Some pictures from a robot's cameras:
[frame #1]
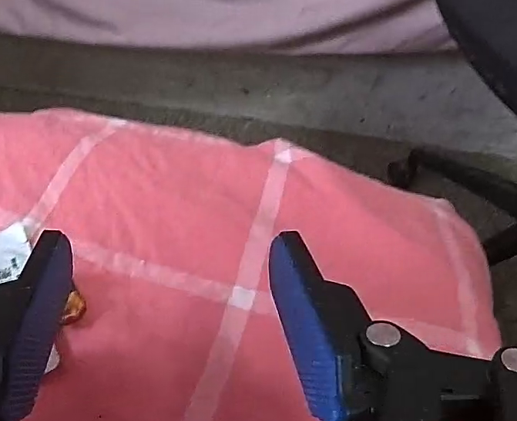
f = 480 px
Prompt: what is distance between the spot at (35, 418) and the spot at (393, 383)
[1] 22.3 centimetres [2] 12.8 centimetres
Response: 2

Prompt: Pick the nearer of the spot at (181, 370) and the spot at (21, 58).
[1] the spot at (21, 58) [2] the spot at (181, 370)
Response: 2

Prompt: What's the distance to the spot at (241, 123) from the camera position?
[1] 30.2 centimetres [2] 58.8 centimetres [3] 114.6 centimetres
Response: 3

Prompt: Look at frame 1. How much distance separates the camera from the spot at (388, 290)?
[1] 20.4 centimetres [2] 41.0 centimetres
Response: 1

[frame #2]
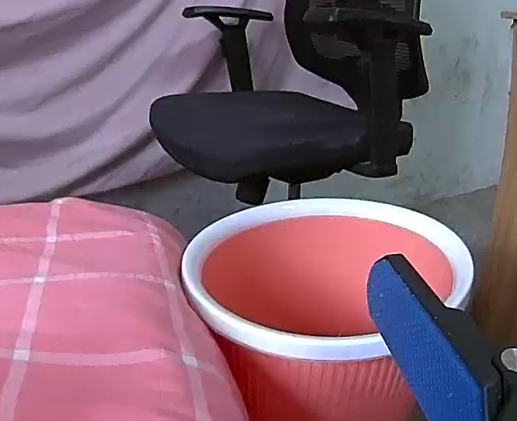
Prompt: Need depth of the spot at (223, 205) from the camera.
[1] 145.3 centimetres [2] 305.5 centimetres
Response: 1

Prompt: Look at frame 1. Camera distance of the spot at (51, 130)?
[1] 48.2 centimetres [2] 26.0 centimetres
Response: 2

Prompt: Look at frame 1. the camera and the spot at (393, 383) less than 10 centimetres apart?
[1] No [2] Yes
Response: 2

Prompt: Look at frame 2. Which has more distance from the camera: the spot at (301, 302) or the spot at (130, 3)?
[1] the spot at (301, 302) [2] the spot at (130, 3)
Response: 2

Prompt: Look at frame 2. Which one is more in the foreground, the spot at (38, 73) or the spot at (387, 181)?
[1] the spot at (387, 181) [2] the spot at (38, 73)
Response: 2

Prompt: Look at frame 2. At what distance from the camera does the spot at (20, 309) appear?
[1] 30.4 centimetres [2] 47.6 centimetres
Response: 1

